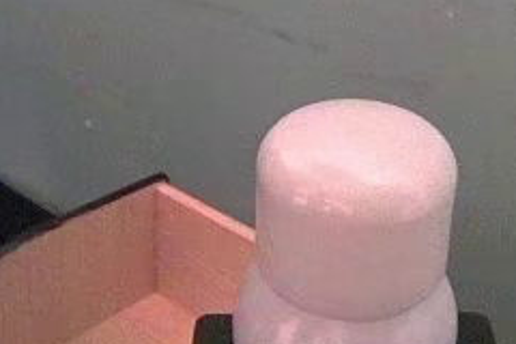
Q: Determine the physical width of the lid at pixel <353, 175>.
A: ~0.03 m.
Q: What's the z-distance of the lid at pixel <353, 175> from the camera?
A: ~0.12 m.
